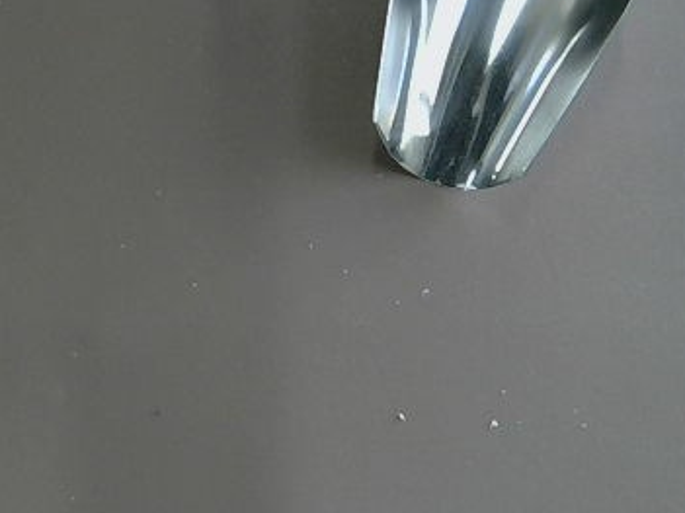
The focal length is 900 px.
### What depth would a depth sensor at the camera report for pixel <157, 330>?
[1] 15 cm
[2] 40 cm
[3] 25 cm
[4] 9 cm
2

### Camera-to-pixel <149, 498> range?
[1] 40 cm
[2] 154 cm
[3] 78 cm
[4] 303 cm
1

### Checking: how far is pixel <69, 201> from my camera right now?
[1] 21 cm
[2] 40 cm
2

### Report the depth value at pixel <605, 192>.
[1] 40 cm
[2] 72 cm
1

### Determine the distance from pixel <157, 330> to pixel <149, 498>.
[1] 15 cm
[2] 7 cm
2

